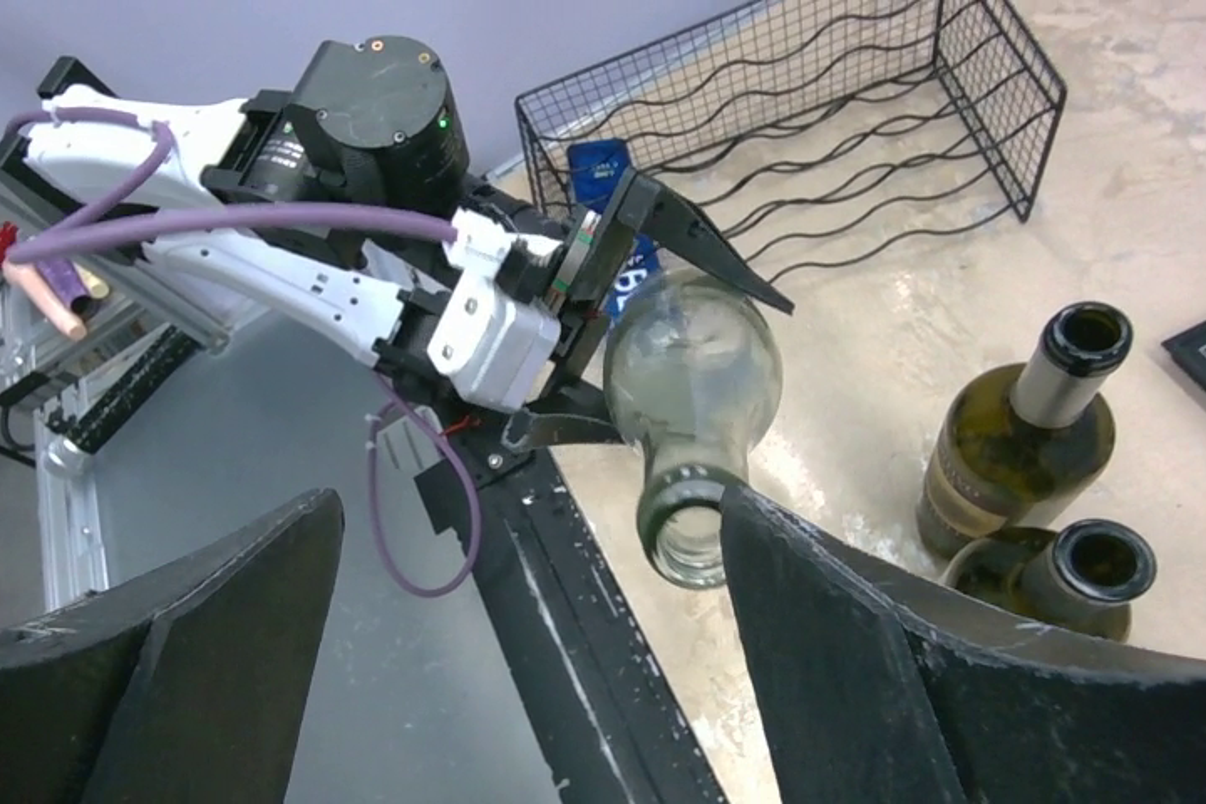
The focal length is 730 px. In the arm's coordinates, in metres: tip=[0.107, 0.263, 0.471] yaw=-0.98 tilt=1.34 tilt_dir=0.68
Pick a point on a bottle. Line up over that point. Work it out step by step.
Bottle: pixel (1024, 444)
Spot straight below the gripper: (761, 739)
Error right in the image: about 0.163 m
Error up in the image: about 0.108 m
Image right, in the arm's axes = (cos(yaw), sin(yaw)) = (cos(-0.98), sin(-0.98)) = (0.557, -0.830)
Image up, in the arm's axes = (-sin(yaw), cos(yaw)) = (0.830, 0.557)
Move = error right * image right + error up * image up = 0.163 * (0.557, -0.830) + 0.108 * (0.830, 0.557) = (0.180, -0.075) m
Target = tip + move = (0.107, 0.263) + (0.180, -0.075) = (0.287, 0.188) m
Distance to move = sqrt(0.180^2 + (-0.075)^2) = 0.195 m
Lined up already (within 0.02 m)? 0.195 >= 0.02, so no
